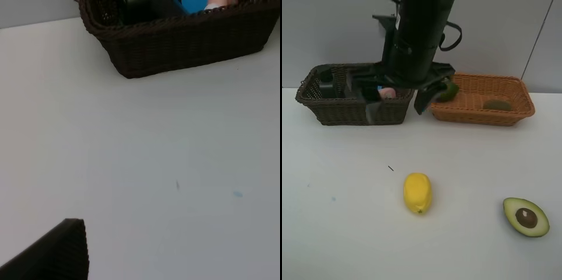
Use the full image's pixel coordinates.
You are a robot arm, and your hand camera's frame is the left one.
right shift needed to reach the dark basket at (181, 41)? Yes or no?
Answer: no
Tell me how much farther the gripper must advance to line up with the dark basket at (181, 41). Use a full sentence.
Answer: Moving straight along its axis, the tool tip reaches the level of the dark basket at (181, 41) after 40.6 cm.
